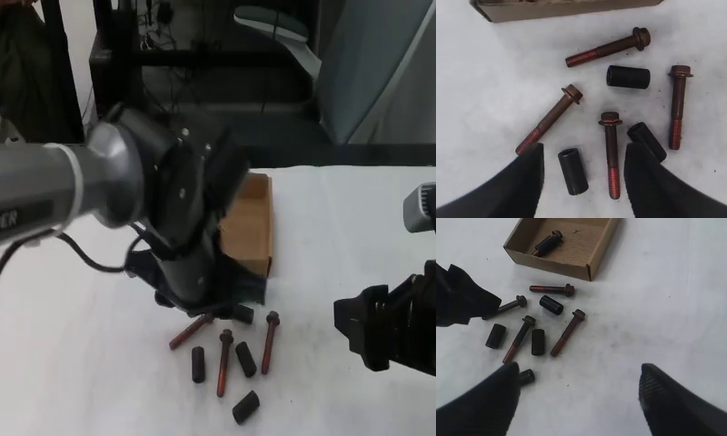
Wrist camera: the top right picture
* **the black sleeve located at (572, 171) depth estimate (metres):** 0.183
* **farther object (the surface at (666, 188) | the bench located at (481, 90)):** bench located at (481, 90)
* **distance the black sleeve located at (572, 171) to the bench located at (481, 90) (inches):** 4.0
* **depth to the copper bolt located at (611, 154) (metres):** 0.191
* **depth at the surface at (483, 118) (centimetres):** 19.1
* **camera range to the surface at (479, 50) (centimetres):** 19.0
